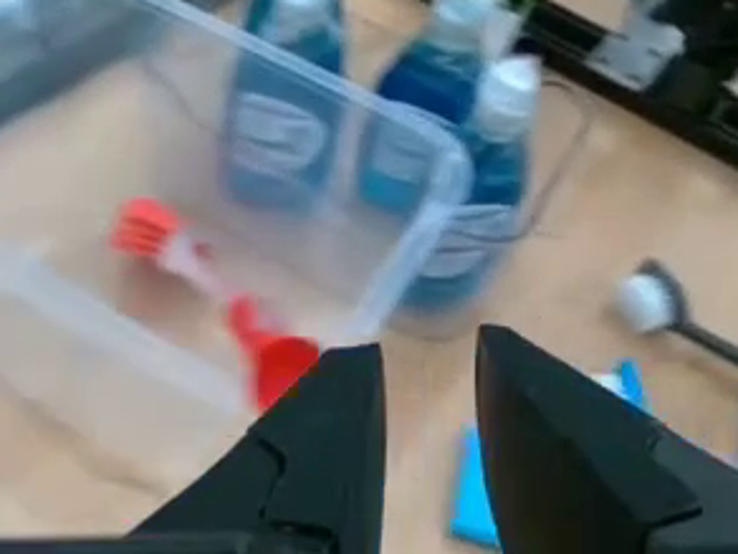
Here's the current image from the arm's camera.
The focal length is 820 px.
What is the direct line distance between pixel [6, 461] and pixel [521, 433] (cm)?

38.1 centimeters

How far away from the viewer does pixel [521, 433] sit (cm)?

8.5 centimeters

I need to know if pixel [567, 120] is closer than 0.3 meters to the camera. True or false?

false

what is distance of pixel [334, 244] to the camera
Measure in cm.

48.8 centimeters

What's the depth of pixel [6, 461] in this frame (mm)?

404 millimeters

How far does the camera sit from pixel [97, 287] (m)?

0.478 meters

